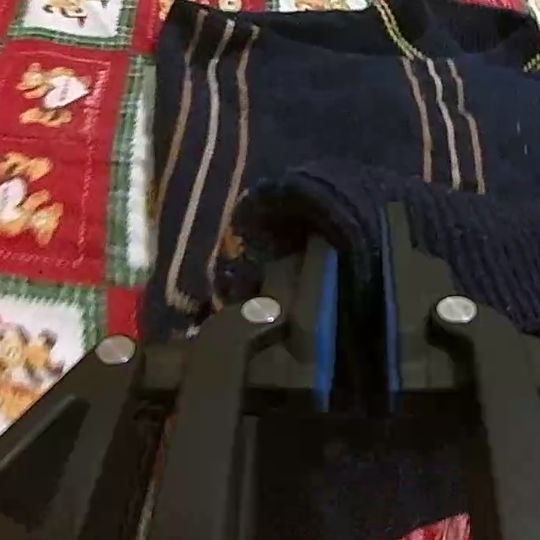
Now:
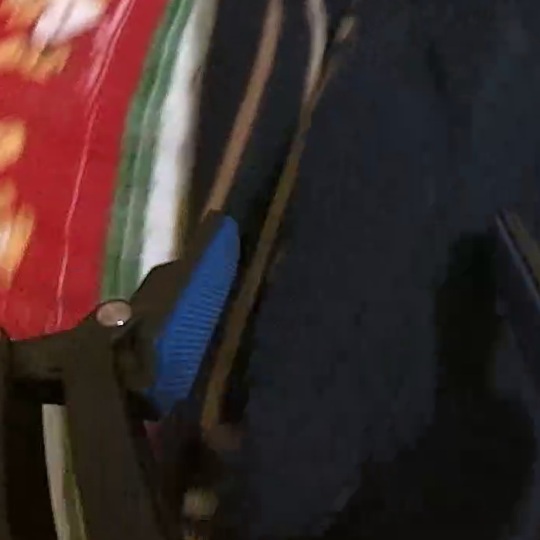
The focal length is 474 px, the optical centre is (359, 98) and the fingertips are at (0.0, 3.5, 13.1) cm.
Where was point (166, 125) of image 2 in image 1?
[135, 153]
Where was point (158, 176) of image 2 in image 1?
[133, 180]
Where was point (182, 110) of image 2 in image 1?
[142, 143]
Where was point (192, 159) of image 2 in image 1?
[151, 172]
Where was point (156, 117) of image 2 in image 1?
[128, 148]
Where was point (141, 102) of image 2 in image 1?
[118, 139]
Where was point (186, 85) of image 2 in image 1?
[143, 129]
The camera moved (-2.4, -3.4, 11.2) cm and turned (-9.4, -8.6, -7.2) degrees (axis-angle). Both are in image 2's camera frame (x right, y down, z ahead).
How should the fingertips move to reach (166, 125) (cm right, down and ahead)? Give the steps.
Match in image 1: (135, 153)
Lens distortion: large, but it has little effect on this depth
Without the rotation = (135, 153) rotated by (9.4, 8.6, 7.2) degrees = (217, 52)
Disparity in y = 52 - 125 = -73 px
Pixels from centre = 52 - 98 = -46 px
Depth = (focal length × move down - pixels from centre × move ahead) / disparity = (474 × (-3.4) - (-46) × 11.2) / (-73) = (-1611.6 - (-515.2)) / (-73) = -1096.4 / (-73) = 15.0 cm
Right of the camera ≈ -6.5 cm
Down from the camera ≈ 0.9 cm
From the fingertips = (right, down, depth) - fingertips = (-6.5, 0.9, 15.0) - (0.0, 3.5, 13.1) = (-6.5, -2.6, 1.9) cm
Is that point where the fingertips would close? no
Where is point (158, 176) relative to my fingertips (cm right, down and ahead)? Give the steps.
Match in image 1: (133, 180)
Lens distortion: large, but it has little effect on this depth
Without the rotation = (133, 180) rotated by (9.4, 8.6, 7.2) degrees = (214, 76)
Disparity in y = 76 - 176 = -100 px
Pixels from centre = 76 - 98 = -22 px
Depth = (focal length × move down - pixels from centre × move ahead) / disparity = (474 × (-3.4) - (-22) × 11.2) / (-100) = (-1611.6 - (-246.4)) / (-100) = -1365.2 / (-100) = 13.7 cm
Right of the camera ≈ -6.2 cm
Down from the camera ≈ 2.4 cm
From the fingertips = (right, down, depth) - fingertips = (-6.2, 2.4, 13.7) - (0.0, 3.5, 13.1) = (-6.2, -1.1, 0.6) cm
Is that point where the fingertips would close? no
